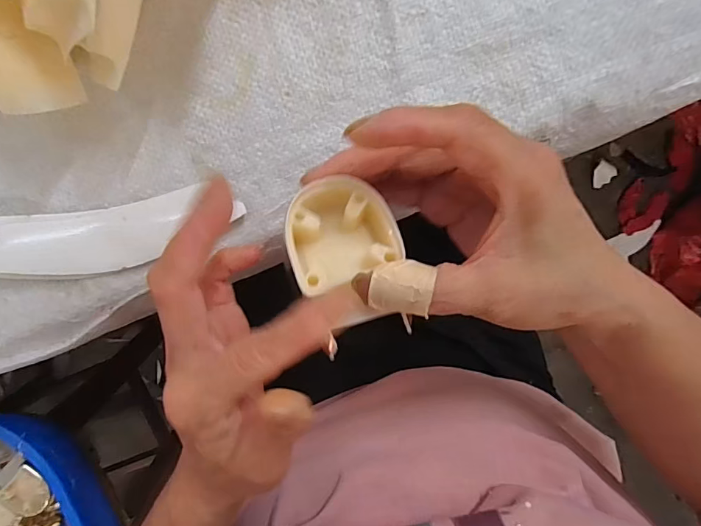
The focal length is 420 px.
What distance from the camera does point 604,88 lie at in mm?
262

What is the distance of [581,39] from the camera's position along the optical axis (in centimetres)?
25.9

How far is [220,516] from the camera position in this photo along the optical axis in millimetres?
197

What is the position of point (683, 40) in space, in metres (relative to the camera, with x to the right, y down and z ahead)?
(0.176, -0.118, 0.266)

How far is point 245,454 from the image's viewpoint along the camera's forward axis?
0.159 meters

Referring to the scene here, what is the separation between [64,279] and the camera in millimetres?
240

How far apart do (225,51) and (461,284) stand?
7.38 inches

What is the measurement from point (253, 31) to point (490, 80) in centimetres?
13.7

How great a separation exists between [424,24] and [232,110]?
117 millimetres

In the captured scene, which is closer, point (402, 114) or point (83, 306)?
point (402, 114)

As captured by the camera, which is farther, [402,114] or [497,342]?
[497,342]

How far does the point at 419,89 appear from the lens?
0.255 metres

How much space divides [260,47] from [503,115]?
0.143m

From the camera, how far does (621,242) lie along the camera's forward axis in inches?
40.15

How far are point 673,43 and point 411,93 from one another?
5.57 inches

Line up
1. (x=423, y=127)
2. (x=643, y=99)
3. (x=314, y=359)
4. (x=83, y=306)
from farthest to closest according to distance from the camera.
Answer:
(x=314, y=359) > (x=643, y=99) > (x=83, y=306) > (x=423, y=127)

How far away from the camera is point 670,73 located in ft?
0.879

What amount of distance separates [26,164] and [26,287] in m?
0.075

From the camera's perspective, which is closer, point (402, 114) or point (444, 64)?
point (402, 114)

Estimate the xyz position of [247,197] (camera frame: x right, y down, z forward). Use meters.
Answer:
(-0.063, -0.038, 0.249)

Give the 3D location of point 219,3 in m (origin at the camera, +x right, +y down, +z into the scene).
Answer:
(-0.076, -0.145, 0.241)

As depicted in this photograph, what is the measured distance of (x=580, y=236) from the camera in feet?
0.585

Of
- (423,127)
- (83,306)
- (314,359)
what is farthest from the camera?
(314,359)
